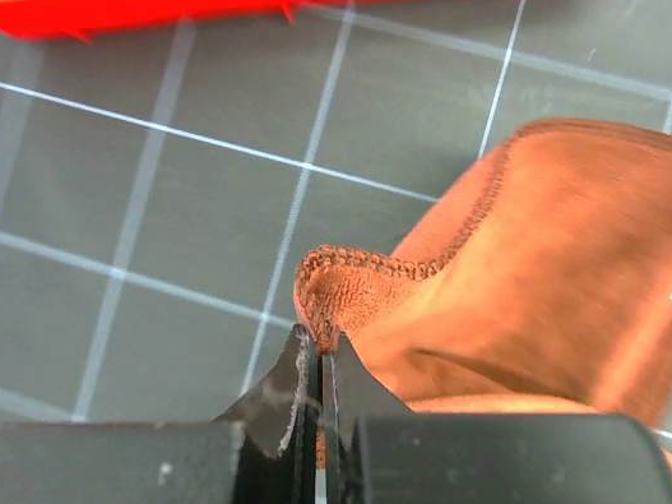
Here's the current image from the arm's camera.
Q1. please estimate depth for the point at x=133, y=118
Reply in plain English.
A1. Roughly 34.9 cm.

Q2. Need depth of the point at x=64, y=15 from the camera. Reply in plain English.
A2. Around 32.2 cm.

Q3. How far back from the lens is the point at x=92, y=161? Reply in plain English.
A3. About 35.0 cm from the camera.

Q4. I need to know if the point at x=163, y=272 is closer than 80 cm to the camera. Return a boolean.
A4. true

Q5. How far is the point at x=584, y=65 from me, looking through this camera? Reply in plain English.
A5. Close to 32.9 cm.

